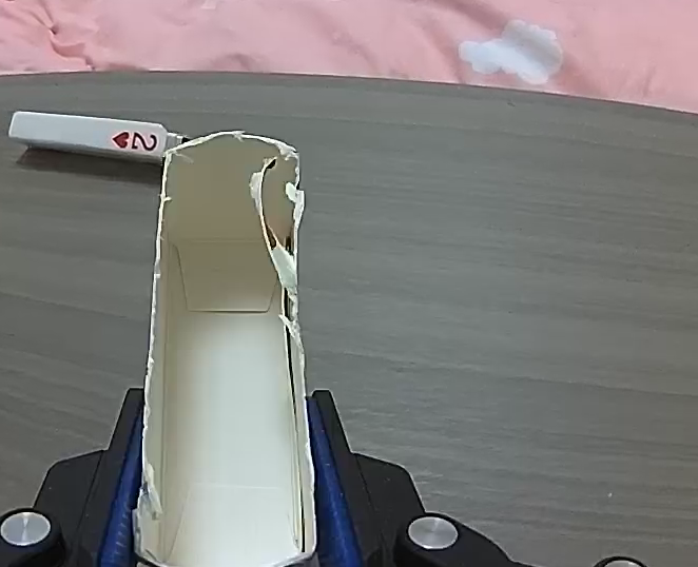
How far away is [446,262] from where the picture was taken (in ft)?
0.73

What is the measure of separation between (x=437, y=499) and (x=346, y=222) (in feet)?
0.36

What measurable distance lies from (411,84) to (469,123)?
3.8cm

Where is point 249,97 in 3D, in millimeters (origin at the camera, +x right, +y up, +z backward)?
(-45, 87, -293)

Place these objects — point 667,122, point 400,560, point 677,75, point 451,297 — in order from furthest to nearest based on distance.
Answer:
1. point 677,75
2. point 667,122
3. point 451,297
4. point 400,560

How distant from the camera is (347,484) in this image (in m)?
0.09

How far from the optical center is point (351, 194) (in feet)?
0.81

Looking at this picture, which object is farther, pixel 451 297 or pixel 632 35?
pixel 632 35

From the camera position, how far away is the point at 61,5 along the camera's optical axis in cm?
57.4

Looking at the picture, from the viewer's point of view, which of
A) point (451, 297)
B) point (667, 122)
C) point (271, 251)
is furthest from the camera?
point (667, 122)

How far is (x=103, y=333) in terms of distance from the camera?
0.21 m

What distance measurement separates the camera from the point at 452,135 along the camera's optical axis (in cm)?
26.6

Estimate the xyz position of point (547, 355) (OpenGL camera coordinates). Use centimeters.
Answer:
(6.3, -2.3, -19.7)

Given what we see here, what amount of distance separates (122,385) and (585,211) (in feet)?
0.58

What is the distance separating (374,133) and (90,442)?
6.63 inches

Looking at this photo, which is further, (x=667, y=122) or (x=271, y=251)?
(x=667, y=122)

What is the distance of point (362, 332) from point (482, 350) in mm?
39

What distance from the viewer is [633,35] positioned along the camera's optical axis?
0.43m

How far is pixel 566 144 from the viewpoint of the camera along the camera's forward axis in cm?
25.9

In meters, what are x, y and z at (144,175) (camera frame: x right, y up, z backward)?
(-0.086, 0.046, -0.264)

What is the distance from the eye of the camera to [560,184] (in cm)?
24.4

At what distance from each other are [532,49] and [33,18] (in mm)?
484
